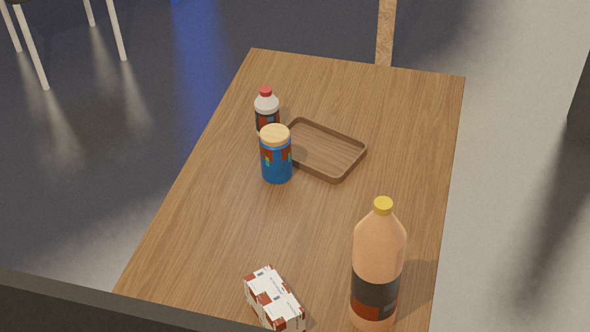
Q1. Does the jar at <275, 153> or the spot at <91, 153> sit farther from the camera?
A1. The spot at <91, 153>

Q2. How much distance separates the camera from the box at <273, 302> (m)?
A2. 1.18 metres

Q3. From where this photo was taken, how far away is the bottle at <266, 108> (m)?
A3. 1.55 metres

